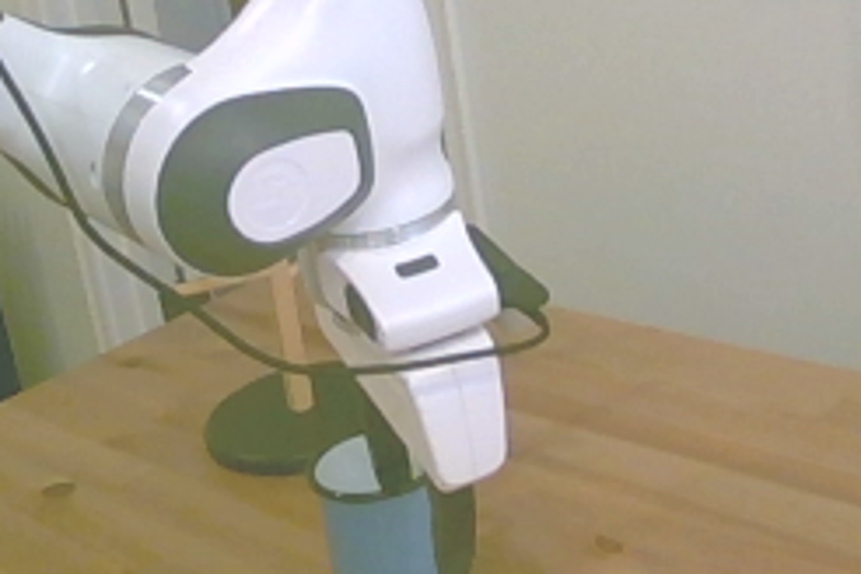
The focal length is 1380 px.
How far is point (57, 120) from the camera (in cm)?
65.7
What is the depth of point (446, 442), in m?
0.664
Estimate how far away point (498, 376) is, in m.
0.671
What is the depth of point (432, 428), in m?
0.660
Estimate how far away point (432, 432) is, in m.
0.660
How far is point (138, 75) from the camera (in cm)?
64.1
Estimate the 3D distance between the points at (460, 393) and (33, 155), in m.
0.236
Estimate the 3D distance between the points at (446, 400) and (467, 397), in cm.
1.1
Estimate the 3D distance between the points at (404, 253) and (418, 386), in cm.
6.7
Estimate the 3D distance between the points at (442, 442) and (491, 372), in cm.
4.0
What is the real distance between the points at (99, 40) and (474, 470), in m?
0.282
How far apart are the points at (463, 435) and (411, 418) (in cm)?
3.9
